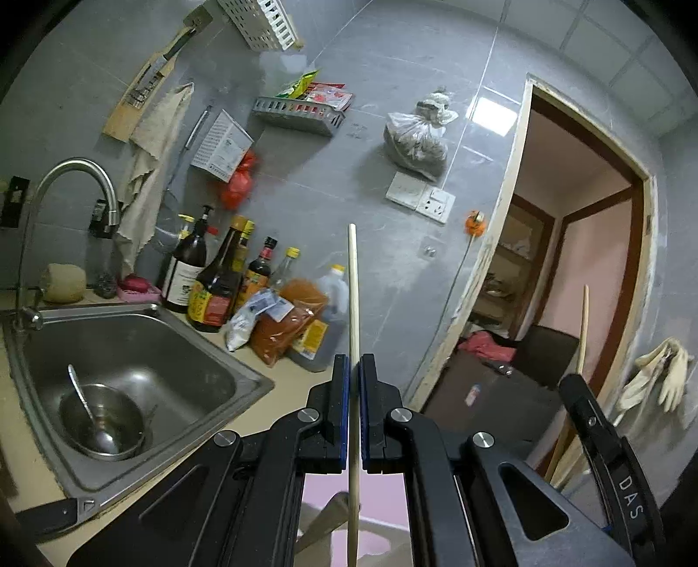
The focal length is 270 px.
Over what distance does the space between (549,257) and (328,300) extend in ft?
6.233

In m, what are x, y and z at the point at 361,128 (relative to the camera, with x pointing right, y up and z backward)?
(0.032, 0.485, -0.675)

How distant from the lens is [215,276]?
52.5 cm

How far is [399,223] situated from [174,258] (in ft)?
1.845

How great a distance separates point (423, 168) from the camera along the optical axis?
607mm

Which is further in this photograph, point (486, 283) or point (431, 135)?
point (486, 283)

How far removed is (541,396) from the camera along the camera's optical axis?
94.9 centimetres

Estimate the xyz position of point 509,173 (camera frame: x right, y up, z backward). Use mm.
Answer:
(465, 353, -624)

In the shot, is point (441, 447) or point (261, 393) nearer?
point (441, 447)

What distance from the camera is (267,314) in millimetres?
574

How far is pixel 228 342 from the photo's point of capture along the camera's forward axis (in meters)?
0.519

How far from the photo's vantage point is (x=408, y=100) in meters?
0.651

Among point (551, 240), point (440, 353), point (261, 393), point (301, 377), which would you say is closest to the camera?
point (261, 393)

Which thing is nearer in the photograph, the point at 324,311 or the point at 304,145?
the point at 324,311

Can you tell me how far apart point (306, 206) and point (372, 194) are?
181 mm

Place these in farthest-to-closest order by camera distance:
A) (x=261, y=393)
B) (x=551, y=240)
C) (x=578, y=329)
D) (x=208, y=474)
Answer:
(x=551, y=240), (x=578, y=329), (x=261, y=393), (x=208, y=474)

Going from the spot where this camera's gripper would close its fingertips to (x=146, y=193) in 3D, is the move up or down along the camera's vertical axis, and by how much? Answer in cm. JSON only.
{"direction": "up", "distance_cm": 23.8}

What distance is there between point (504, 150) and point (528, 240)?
4.975 feet

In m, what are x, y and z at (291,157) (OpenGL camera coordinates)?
(-0.177, 0.408, -0.710)

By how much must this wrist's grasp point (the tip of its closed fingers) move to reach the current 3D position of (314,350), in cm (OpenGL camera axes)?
(-8.1, -9.2, -46.6)

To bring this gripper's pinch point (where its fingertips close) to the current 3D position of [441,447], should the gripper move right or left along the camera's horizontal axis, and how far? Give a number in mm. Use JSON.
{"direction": "right", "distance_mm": 27}

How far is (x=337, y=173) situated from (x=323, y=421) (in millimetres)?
714

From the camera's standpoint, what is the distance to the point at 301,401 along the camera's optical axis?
1.515 ft

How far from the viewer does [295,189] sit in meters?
0.708

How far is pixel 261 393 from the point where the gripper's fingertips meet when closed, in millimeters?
358

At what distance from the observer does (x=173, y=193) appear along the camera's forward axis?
52.4 centimetres

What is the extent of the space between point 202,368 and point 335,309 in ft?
1.052
